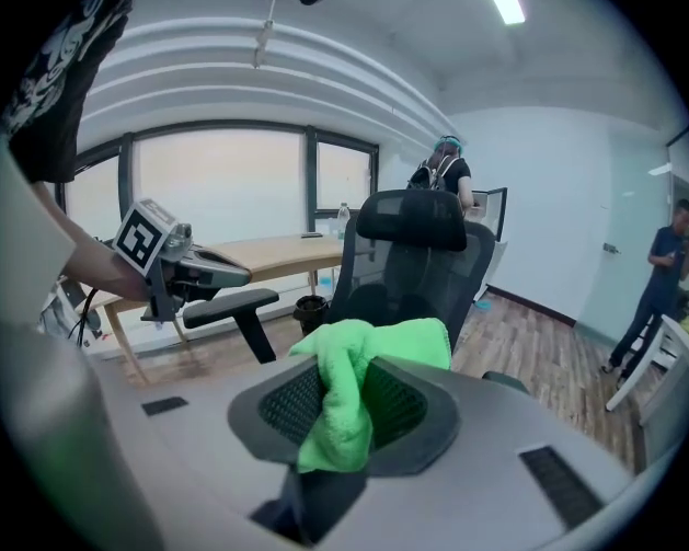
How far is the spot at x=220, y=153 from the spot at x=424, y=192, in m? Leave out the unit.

1.809

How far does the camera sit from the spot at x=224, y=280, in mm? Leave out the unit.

208

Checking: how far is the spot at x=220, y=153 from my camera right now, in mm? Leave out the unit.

1123

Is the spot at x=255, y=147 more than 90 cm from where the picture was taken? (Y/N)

Y

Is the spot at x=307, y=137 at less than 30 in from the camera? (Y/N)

N

